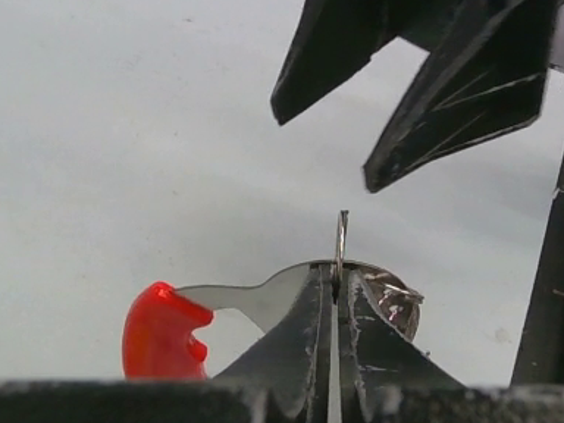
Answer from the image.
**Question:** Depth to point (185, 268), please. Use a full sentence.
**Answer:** Point (185, 268) has a depth from the camera of 47.4 cm.

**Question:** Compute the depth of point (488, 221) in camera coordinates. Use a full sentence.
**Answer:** As far as I can tell, point (488, 221) is 53.3 cm from the camera.

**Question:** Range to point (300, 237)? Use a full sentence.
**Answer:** In this image, the depth of point (300, 237) is roughly 50.2 cm.

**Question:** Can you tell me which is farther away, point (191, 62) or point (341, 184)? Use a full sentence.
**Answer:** Comparing point (191, 62) with point (341, 184), the object at greater depth is point (191, 62).

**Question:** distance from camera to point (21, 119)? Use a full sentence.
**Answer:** Along the camera's viewing axis, point (21, 119) is 57.1 cm out.

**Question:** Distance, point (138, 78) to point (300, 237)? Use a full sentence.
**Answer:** Measured in 3D, the distance from point (138, 78) to point (300, 237) is 26.3 cm.

